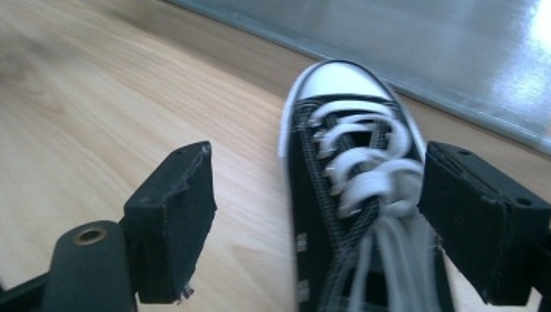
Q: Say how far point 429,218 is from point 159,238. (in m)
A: ~0.07 m.
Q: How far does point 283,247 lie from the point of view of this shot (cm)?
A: ~21 cm.
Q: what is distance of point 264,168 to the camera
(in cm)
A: ~25 cm.
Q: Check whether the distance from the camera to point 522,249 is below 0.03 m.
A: No.
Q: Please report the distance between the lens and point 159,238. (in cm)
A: ~7 cm.
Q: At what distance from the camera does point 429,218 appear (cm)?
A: ~9 cm.
